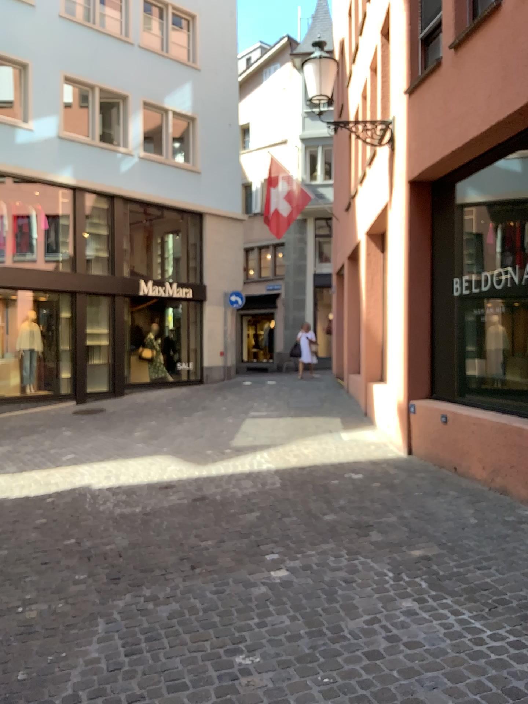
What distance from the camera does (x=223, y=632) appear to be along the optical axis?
296cm

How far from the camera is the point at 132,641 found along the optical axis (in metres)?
2.96

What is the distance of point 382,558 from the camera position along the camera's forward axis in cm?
381

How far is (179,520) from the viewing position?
4.93 meters

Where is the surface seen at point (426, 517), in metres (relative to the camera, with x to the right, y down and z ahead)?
(1.25, 1.29, 4.57)

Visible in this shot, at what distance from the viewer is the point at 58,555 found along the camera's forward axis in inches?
169

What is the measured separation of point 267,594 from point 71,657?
1084mm

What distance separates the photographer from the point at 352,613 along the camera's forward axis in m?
3.07

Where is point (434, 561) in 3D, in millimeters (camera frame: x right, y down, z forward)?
(1065, 1327, 3713)

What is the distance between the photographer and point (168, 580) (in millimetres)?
3695

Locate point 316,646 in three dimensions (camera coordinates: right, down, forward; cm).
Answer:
(24, 139, 277)

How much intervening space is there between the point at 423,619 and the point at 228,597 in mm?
1087

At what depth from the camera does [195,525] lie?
4762 millimetres

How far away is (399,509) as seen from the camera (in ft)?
15.8
